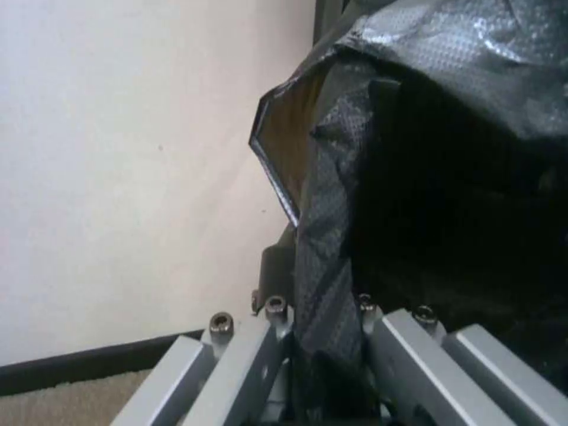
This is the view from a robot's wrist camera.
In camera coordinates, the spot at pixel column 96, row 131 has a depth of 35.5 centimetres.
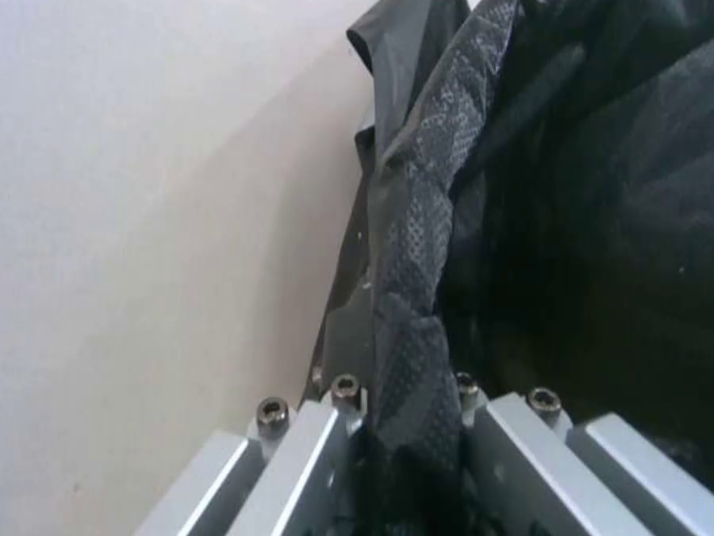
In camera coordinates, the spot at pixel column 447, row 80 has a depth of 12.8 centimetres.
